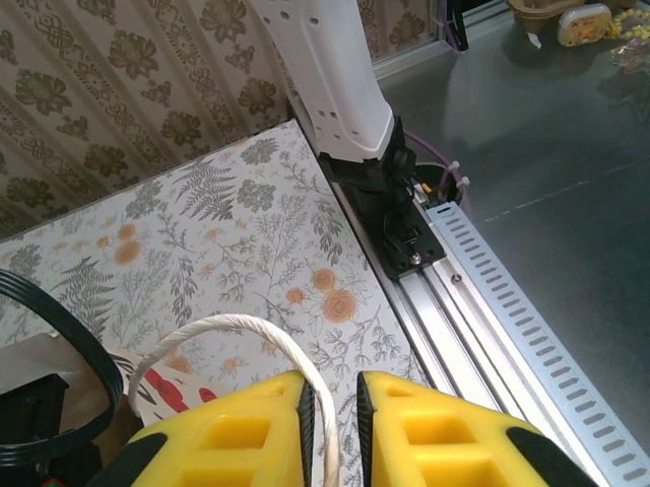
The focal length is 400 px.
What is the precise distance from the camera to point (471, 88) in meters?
0.608

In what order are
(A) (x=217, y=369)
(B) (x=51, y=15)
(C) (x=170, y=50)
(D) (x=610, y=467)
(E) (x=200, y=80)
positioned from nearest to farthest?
(D) (x=610, y=467) < (A) (x=217, y=369) < (B) (x=51, y=15) < (C) (x=170, y=50) < (E) (x=200, y=80)

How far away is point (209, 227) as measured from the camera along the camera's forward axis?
562mm

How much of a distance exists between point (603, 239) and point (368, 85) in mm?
318

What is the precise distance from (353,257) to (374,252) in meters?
0.025

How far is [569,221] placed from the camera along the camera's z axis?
451 mm

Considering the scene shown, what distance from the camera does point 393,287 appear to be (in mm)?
451

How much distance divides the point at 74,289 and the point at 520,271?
583mm

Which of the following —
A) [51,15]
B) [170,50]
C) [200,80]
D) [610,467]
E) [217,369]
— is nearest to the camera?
[610,467]

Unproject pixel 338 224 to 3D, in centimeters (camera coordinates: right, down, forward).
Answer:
(1.3, -2.5, 51.6)

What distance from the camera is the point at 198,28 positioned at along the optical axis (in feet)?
1.857

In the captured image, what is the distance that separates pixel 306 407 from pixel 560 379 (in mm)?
371

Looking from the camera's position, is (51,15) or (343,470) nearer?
(343,470)

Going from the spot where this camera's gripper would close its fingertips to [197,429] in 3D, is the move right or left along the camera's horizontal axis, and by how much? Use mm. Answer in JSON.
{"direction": "left", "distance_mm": 24}

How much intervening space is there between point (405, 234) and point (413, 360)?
146 mm

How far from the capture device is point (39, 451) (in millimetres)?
131

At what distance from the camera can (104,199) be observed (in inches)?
25.63

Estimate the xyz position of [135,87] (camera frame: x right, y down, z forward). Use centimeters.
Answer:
(-29.4, -23.9, 59.8)

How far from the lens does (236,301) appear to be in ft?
1.591

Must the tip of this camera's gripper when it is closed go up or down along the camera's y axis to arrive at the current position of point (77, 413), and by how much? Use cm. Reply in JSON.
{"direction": "down", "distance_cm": 4.1}

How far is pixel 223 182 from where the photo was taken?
60.9cm

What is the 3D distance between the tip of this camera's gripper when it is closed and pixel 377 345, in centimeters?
33.5

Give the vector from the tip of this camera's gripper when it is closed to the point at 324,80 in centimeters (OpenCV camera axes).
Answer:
(-0.5, -15.1, 18.8)

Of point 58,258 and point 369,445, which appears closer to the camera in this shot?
point 369,445

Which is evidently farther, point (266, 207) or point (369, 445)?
point (266, 207)

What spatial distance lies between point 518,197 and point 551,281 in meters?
0.117

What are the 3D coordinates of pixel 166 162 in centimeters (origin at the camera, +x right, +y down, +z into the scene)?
(-29.6, -14.8, 71.8)
